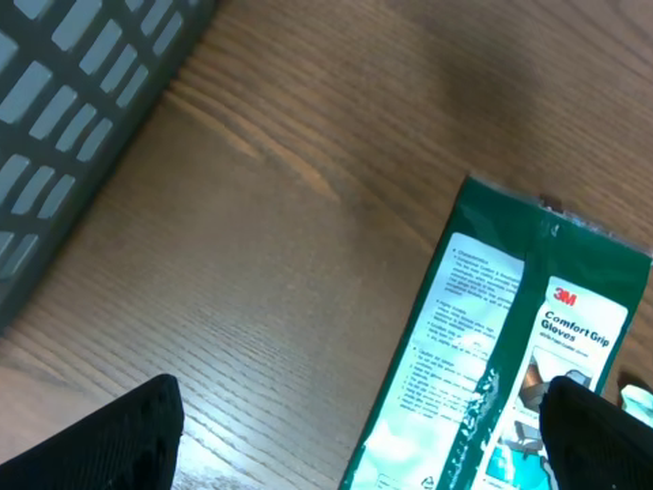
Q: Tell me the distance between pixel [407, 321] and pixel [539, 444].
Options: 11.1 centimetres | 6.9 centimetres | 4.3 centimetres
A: 11.1 centimetres
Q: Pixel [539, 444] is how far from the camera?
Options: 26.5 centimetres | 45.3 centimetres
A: 26.5 centimetres
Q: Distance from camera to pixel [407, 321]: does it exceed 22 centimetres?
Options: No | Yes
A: Yes
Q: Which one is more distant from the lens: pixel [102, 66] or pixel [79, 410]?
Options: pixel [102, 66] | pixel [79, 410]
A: pixel [79, 410]
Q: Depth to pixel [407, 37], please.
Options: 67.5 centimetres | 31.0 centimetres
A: 31.0 centimetres
